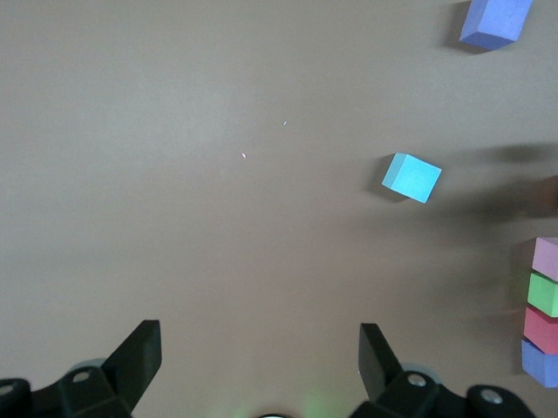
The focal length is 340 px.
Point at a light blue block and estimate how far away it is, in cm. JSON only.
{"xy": [411, 177], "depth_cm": 52.6}
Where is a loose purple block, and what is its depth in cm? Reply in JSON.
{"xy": [495, 22], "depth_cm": 47.6}
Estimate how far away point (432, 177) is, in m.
0.525
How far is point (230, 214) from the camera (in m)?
0.612
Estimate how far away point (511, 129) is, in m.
0.561
